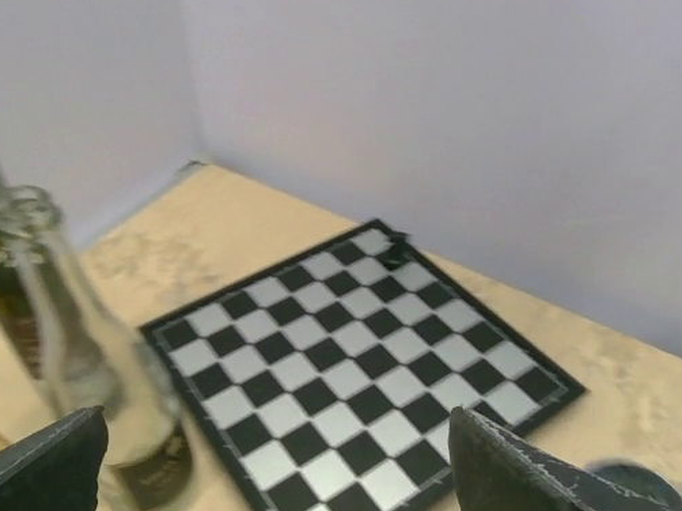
(1) Where does the bottle @ (148, 465) sit laterally compared with the fingertips?
A) right: 0.11 metres B) left: 0.11 metres
Solution: B
(2) Straight-line distance, gripper fingertips to the checkerboard @ (329, 356)?
A) 0.64 metres B) 0.18 metres C) 0.28 metres D) 0.42 metres
Solution: D
(3) If the end effector travels 0.2 metres straight along where it's pointed, does it stop short of the bottle @ (148, 465)?
A) No B) Yes
Solution: A
